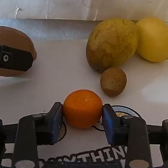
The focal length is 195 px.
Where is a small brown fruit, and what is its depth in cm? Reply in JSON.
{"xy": [113, 82], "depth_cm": 18.3}
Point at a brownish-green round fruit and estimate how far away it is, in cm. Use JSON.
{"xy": [111, 44], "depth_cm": 19.7}
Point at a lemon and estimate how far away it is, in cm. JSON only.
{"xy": [155, 39], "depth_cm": 21.8}
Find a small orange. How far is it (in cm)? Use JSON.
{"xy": [83, 108], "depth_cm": 13.2}
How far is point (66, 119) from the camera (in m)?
0.139
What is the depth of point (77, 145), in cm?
14.7
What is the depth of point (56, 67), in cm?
21.4
